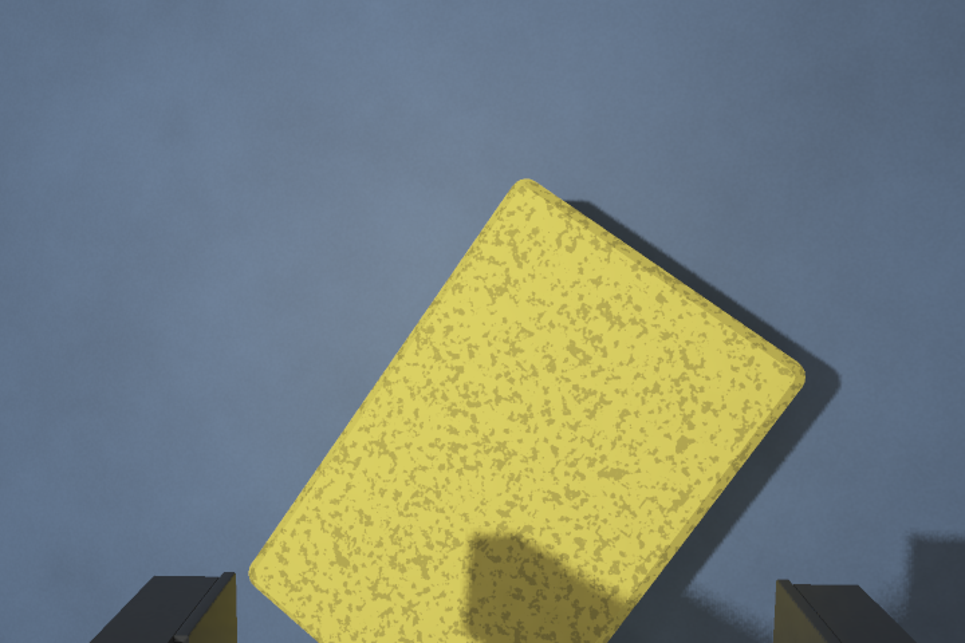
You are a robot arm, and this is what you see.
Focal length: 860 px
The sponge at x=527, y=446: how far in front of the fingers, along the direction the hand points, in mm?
62 millimetres
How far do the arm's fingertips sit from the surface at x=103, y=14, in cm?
19.8 centimetres
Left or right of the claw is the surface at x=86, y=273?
left
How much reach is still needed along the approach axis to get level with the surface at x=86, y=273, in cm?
12.2 centimetres
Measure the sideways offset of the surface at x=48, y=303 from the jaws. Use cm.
left: 11.9 centimetres
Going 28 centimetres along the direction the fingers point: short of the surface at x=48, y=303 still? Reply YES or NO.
NO
